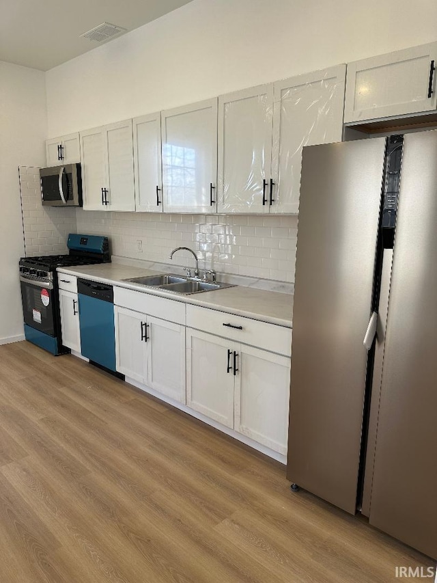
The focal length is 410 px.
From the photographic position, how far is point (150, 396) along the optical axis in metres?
3.46

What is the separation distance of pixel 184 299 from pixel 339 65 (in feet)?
5.52

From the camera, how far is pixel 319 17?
7.94 feet

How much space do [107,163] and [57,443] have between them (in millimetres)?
2485

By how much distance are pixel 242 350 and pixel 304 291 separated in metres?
0.67

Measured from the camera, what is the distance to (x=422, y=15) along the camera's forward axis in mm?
2027

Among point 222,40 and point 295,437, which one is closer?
point 295,437

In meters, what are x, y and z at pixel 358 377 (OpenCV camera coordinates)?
(0.65, 0.40, 1.92)

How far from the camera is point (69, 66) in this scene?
4.46 m

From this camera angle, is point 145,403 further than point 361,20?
Yes

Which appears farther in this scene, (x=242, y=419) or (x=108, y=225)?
(x=108, y=225)

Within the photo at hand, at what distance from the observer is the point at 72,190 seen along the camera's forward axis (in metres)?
4.30

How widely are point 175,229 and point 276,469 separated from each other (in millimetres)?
2277

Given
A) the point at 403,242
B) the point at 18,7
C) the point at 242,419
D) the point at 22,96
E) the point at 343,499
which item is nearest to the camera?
the point at 403,242

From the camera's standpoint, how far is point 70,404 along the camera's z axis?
10.9 feet

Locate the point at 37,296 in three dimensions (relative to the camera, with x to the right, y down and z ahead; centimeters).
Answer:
(-194, 6, 443)

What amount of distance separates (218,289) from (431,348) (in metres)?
1.75

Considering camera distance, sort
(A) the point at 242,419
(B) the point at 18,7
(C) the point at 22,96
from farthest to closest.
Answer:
(C) the point at 22,96 → (B) the point at 18,7 → (A) the point at 242,419

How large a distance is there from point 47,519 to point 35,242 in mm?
3503

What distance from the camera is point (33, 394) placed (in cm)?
348

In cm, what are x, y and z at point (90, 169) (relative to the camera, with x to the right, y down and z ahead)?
(-127, -121, 411)

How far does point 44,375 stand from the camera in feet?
12.8

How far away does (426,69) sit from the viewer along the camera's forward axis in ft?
6.32
